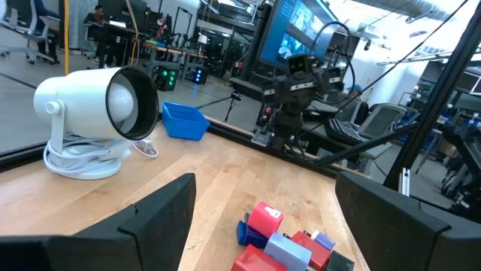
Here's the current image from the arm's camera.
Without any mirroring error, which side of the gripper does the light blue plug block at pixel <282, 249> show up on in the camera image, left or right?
Right.
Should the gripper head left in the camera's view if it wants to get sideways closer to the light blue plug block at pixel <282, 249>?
No.
